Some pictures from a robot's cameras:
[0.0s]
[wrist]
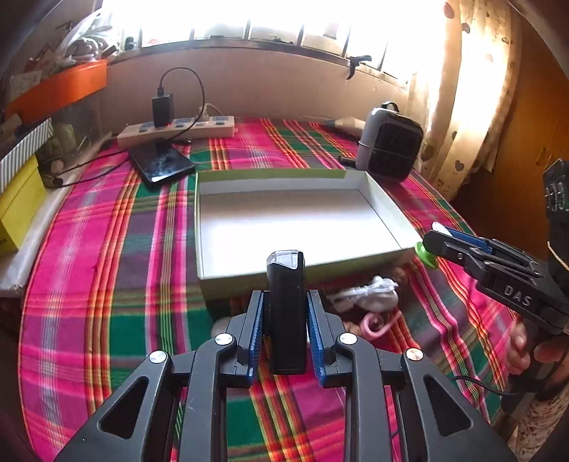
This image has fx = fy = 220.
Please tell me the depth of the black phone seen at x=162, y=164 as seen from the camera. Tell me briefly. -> About 281 millimeters from the camera.
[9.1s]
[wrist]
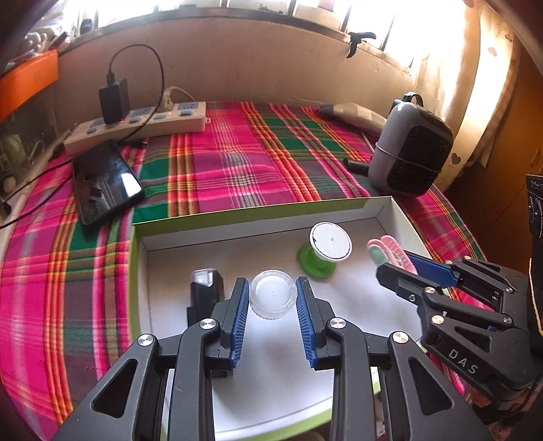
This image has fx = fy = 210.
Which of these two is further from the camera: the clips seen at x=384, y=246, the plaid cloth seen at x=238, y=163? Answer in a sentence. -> It's the plaid cloth.
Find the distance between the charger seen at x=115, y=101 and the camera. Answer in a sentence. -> It's about 198 millimeters away.
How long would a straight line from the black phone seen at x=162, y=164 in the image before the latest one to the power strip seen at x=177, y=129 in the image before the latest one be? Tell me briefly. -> Around 122 millimeters.
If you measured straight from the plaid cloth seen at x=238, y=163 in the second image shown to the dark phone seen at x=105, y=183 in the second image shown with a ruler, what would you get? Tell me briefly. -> Best guess: 157 millimeters.
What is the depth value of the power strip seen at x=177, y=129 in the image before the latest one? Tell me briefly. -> Roughly 349 millimeters.
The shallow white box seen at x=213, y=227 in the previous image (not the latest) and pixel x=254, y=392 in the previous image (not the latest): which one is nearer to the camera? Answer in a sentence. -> That would be pixel x=254, y=392 in the previous image (not the latest).
